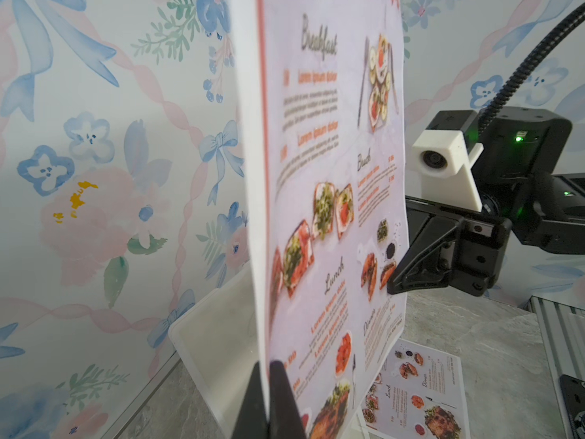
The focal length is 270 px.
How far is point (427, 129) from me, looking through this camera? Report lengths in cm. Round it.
Approximately 23 cm
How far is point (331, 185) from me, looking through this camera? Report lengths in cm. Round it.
Approximately 12 cm
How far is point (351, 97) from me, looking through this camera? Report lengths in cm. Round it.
Approximately 13 cm
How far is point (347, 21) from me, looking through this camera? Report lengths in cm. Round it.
Approximately 11 cm
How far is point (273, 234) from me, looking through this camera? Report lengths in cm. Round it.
Approximately 8 cm
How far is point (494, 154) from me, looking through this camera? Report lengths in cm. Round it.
Approximately 28 cm
